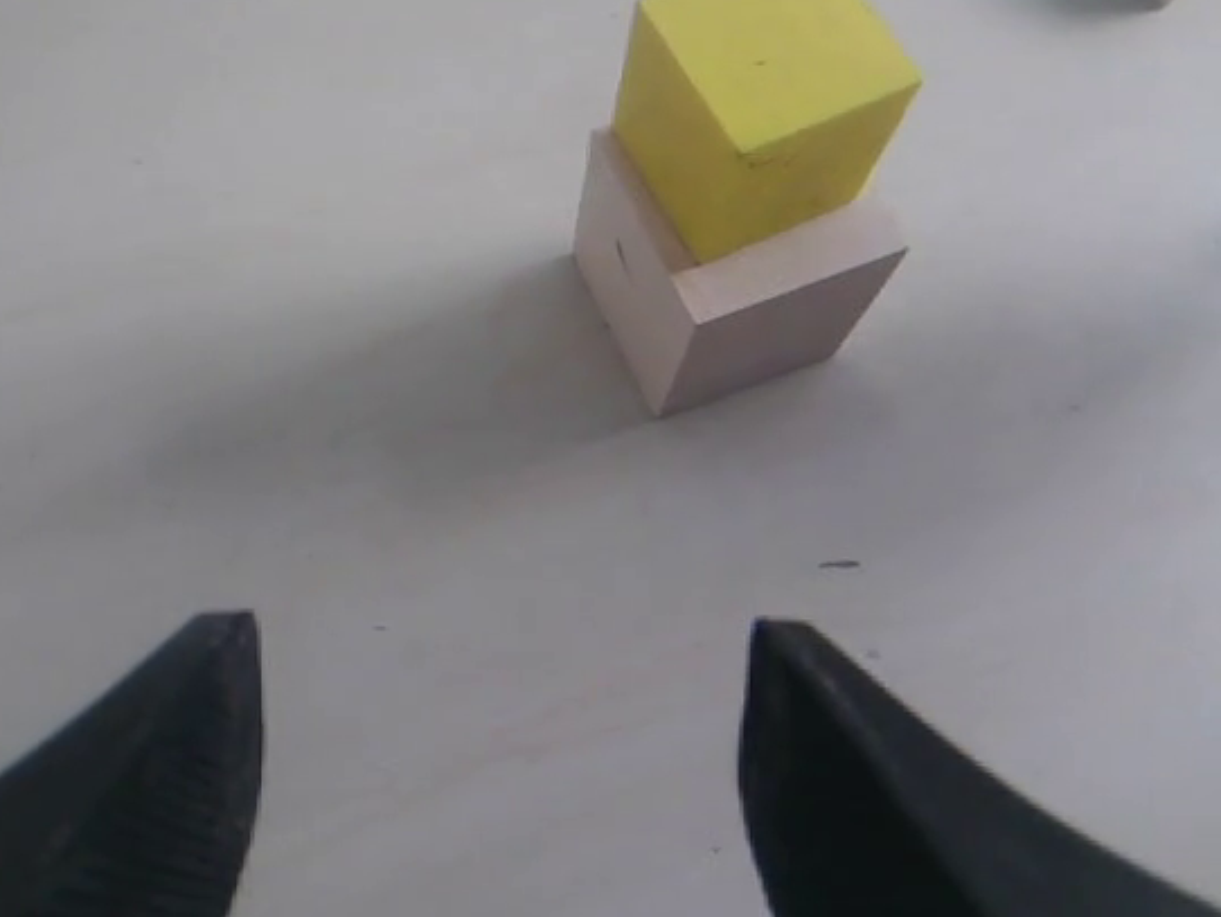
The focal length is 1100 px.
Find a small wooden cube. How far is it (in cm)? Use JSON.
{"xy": [719, 327], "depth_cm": 35.5}
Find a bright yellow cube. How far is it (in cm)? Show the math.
Location: (764, 93)
Endpoints: (637, 168), (879, 16)
Size in pixels = √((879 − 637)² + (168 − 16)²) = 286 px
Real size ≈ 8.2 cm
Distance from the camera = focal length × real size ÷ size in pixels = 1100 × 8.2 ÷ 286 = 31.5 cm
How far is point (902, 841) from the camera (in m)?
0.080
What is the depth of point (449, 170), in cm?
45.9
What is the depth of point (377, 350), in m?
0.423
